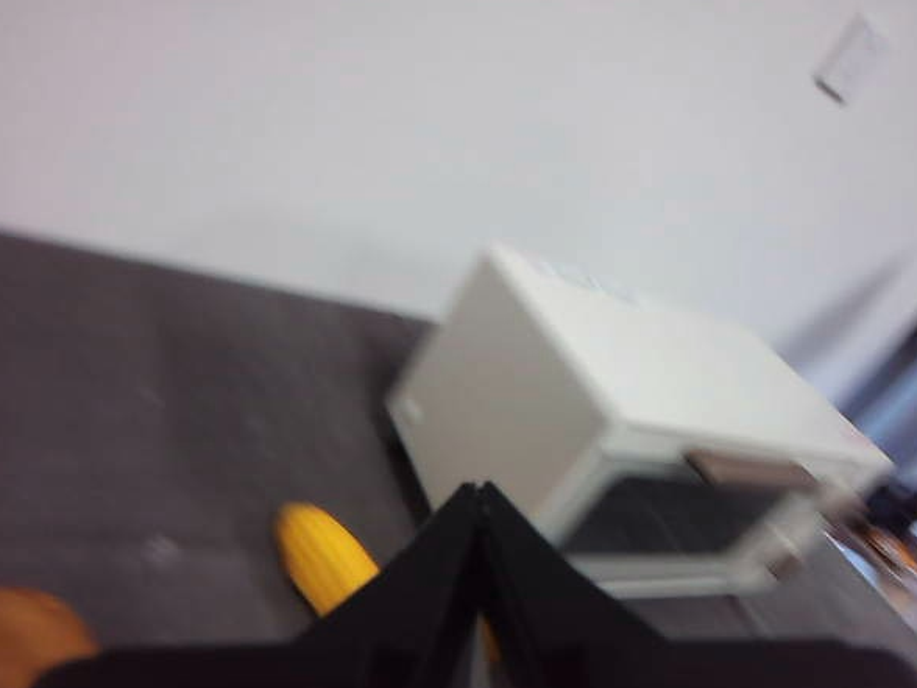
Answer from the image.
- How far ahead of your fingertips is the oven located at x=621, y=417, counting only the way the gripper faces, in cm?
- Around 27 cm
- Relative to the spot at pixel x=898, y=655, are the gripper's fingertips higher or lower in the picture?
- Higher
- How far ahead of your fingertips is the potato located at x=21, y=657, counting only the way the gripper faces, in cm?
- Around 14 cm
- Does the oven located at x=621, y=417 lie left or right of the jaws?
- Right
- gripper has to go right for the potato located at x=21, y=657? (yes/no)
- No
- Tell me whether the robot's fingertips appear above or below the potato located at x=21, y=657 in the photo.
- Above
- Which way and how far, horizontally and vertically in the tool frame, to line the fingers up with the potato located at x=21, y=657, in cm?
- Left by 20 cm, then down by 15 cm
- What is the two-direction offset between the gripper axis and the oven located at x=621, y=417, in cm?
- Right by 8 cm, then down by 11 cm
